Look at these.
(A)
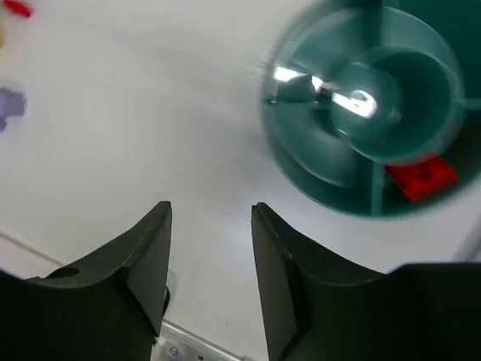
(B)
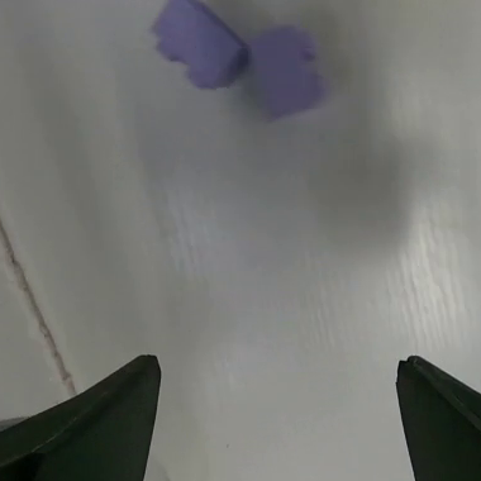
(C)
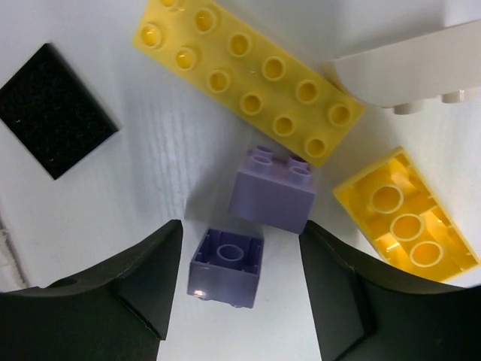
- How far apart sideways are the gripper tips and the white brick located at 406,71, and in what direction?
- 53 mm right.
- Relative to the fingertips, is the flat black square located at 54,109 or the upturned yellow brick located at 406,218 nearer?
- The upturned yellow brick.
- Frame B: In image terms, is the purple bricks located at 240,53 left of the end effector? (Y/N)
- Y.
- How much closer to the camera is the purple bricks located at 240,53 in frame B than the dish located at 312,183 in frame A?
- 35 mm.
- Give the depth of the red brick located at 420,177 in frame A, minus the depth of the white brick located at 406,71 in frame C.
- 124 mm.
